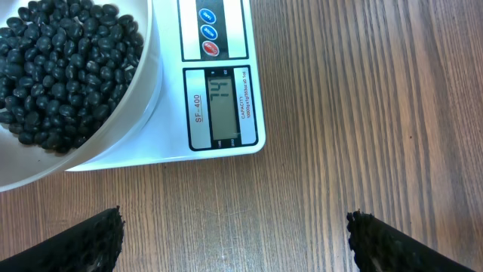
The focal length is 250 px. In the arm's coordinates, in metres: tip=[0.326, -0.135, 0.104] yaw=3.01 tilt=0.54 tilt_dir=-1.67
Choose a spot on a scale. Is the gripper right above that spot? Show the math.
Scale: pixel (201, 122)
Where the gripper would land: (243, 186)
Gap right in the image ≈ -0.034 m
Gap up in the image ≈ 0.053 m
Image right, in the arm's axes = (cos(yaw), sin(yaw)) = (cos(3.01), sin(3.01)) = (-0.991, 0.131)
Image up, in the arm's axes = (-sin(yaw), cos(yaw)) = (-0.131, -0.991)
Move = gap right * image right + gap up * image up = -0.034 * (-0.991, 0.131) + 0.053 * (-0.131, -0.991) = (0.027, -0.057) m
Goal = tip + move = (0.326, -0.135) + (0.027, -0.057) = (0.353, -0.192) m
Distance to move = sqrt(0.027^2 + (-0.057)^2) = 0.063 m
Lined up (within 0.02 m)? 0.063 >= 0.02, so no
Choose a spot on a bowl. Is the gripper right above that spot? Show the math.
Bowl: pixel (29, 162)
Where the gripper would land: (243, 186)
Gap right in the image ≈ -0.140 m
Gap up in the image ≈ 0.020 m
Image right, in the arm's axes = (cos(yaw), sin(yaw)) = (cos(3.01), sin(3.01)) = (-0.991, 0.131)
Image up, in the arm's axes = (-sin(yaw), cos(yaw)) = (-0.131, -0.991)
Move = gap right * image right + gap up * image up = -0.140 * (-0.991, 0.131) + 0.020 * (-0.131, -0.991) = (0.136, -0.038) m
Goal = tip + move = (0.326, -0.135) + (0.136, -0.038) = (0.462, -0.173) m
Distance to move = sqrt(0.136^2 + (-0.038)^2) = 0.141 m
Lined up (within 0.02 m)? 0.141 >= 0.02, so no
